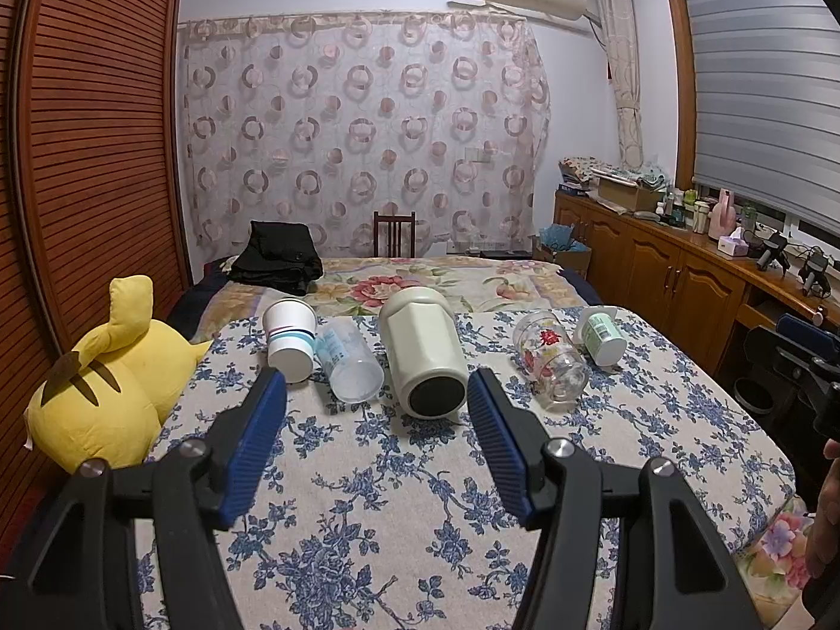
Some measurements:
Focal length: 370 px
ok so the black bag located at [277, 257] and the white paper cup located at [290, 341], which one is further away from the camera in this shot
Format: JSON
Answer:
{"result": "black bag"}
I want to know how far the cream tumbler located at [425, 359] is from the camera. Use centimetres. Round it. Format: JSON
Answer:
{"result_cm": 32}
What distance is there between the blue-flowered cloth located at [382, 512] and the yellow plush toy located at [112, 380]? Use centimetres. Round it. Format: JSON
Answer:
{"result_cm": 53}
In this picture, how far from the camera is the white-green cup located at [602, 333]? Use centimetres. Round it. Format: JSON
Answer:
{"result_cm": 40}
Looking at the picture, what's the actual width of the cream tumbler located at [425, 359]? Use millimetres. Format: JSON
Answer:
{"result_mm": 74}
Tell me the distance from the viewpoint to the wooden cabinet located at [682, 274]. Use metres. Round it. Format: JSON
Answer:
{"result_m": 1.15}
